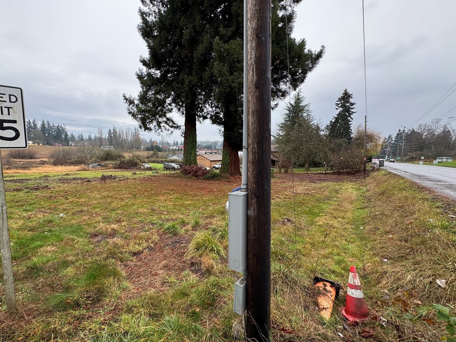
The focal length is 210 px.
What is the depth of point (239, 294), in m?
1.841
